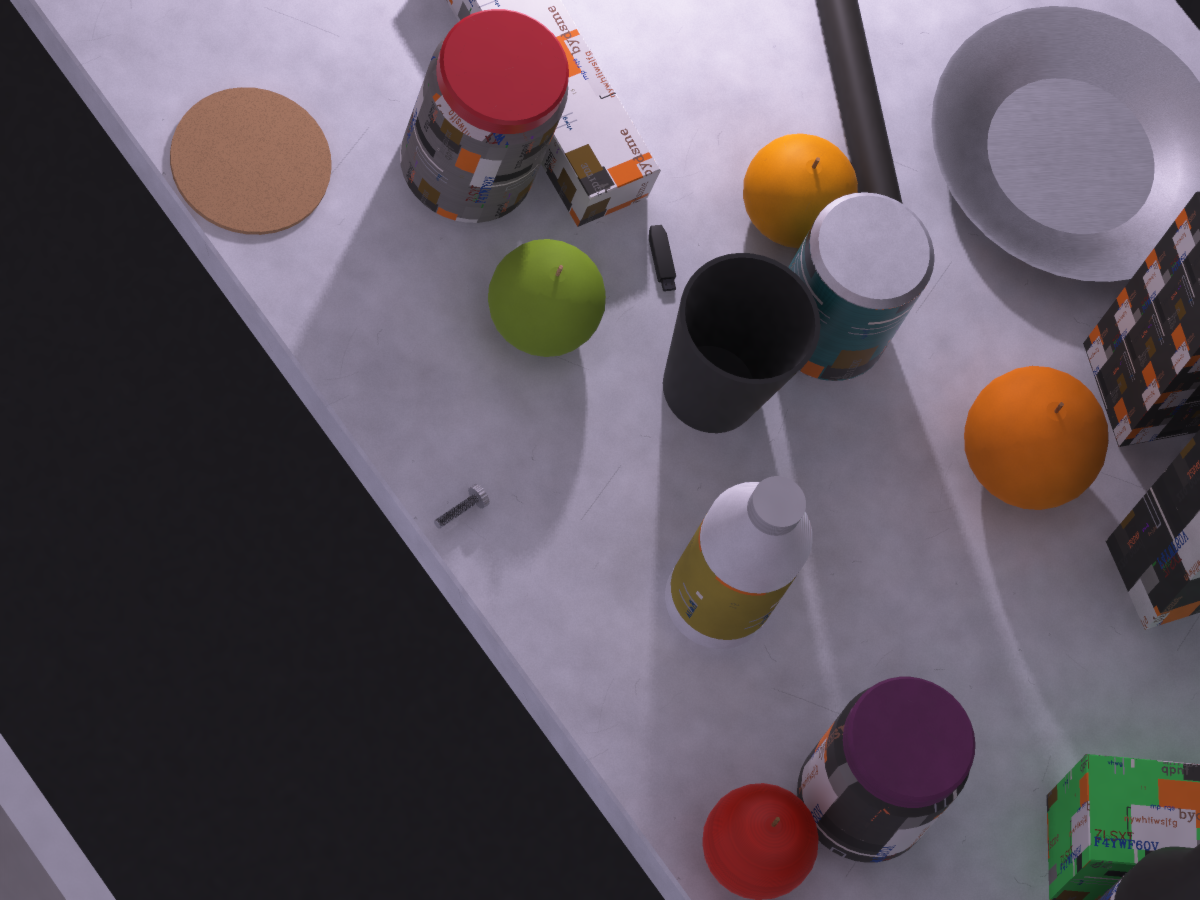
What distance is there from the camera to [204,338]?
322.8 centimetres

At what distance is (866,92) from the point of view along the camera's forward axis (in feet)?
8.31

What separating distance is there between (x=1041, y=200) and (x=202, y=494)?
866 mm

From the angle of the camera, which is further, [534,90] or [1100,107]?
[1100,107]

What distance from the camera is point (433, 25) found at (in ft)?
8.26

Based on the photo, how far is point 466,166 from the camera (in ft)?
7.88

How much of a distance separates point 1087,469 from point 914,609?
129 mm

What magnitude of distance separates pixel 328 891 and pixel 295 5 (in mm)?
820

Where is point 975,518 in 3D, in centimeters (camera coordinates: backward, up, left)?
(-246.3, -4.0, -22.1)

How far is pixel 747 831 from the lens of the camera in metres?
2.29

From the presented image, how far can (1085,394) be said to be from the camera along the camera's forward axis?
2.43 meters

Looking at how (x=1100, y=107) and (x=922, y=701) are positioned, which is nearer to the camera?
(x=922, y=701)

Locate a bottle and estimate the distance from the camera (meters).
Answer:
(740, 562), 2.296 meters

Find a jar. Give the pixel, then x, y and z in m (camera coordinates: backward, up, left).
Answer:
[485,115], at (-2.356, 0.189, 0.065)

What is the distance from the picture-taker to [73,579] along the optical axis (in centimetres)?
312.7

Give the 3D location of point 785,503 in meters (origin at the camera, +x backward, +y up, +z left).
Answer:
(-2.274, -0.029, -0.101)

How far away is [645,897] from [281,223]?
0.85 metres

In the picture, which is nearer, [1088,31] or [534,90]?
[534,90]

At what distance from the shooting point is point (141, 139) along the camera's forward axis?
2.45 m
